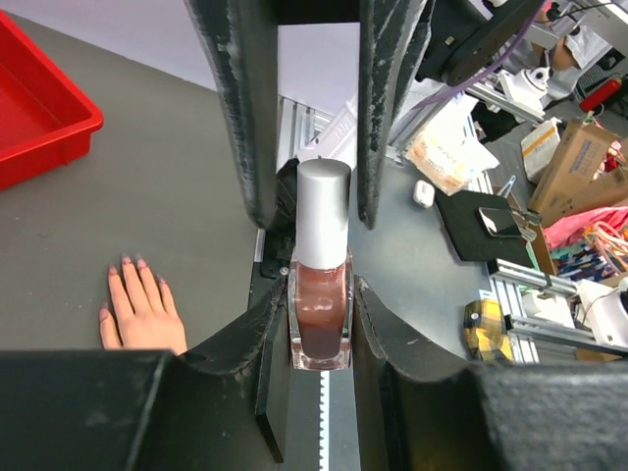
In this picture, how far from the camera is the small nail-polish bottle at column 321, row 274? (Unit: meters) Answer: about 0.118 m
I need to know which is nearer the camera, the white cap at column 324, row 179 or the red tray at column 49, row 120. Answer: the white cap
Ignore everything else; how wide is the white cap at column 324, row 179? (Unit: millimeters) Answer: about 15 mm
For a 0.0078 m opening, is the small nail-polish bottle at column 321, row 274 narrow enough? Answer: no
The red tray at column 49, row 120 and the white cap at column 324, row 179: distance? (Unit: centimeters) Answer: about 60.5 cm
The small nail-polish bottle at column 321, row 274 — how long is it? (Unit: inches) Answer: about 2.7 in
